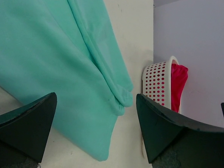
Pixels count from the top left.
For the next grasp on the mint cloth at (57, 62), shift left or shift right? Left
How far in front of the end effector tip, along its axis, is the mint cloth at (57, 62), in centimetres? Around 6.7 centimeters
